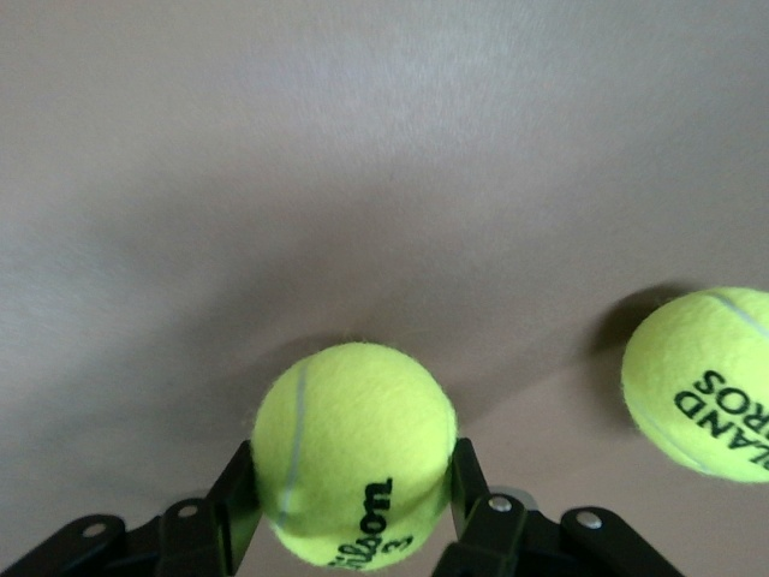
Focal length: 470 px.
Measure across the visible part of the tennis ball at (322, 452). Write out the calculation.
Actual size ≈ 6.1 cm
Endpoints: (250, 446), (451, 465)
Size in the image = √((451 - 250)² + (465 - 446)²) = 202 px
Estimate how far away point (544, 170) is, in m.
0.173
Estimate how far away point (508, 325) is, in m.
0.189
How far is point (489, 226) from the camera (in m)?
0.177
